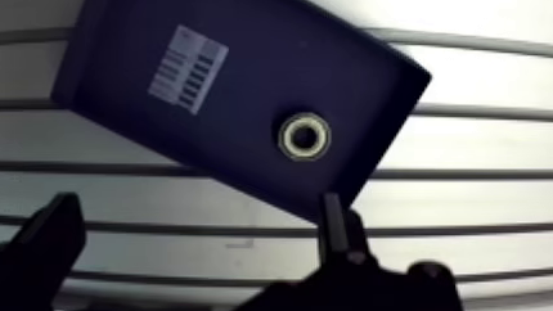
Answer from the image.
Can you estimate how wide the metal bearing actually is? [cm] Just about 3.3 centimetres.
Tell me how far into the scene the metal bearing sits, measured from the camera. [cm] Approximately 32.6 centimetres.
